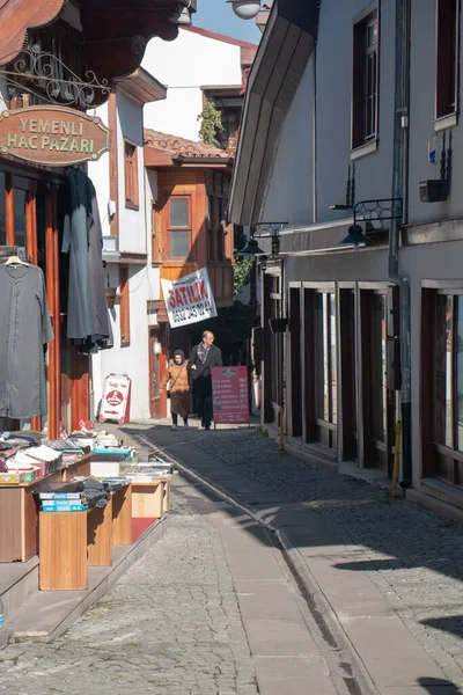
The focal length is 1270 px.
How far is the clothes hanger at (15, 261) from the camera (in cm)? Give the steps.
Opposite edges: (5, 264), (29, 264)
Actual size ≈ 22.3 cm
Size in the image = 29 - 5 = 24 px
Distance from the camera = focal length * actual size / size in the image = 1270 * 22.3 / 24 = 1180.0 cm
